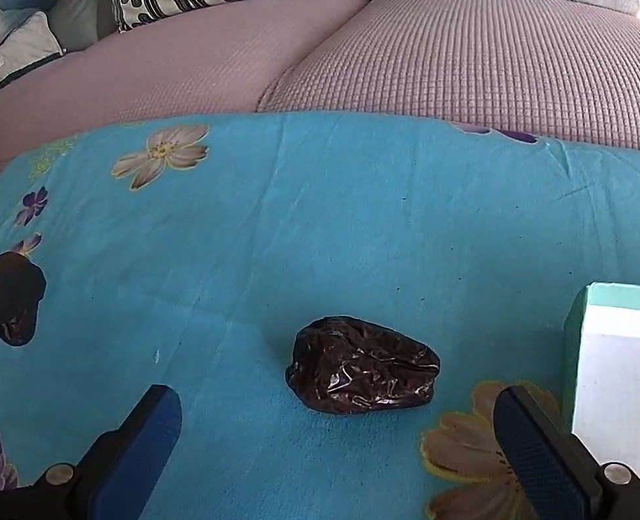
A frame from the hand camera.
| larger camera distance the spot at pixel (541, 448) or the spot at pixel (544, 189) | the spot at pixel (544, 189) |
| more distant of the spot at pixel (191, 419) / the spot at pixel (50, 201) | the spot at pixel (50, 201) |
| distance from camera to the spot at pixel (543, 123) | 25.8 cm |
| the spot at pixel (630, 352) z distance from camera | 13.1 cm |
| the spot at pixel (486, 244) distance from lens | 18.6 cm |
